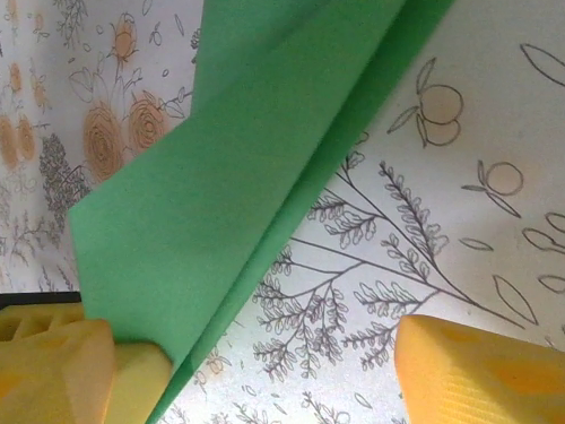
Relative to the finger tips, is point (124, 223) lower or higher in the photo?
In the photo, point (124, 223) appears higher than the finger tips.
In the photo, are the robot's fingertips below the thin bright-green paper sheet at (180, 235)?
Yes.
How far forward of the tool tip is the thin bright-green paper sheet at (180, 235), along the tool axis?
About 29 millimeters along the axis.
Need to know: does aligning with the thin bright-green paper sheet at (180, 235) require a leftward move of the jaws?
yes
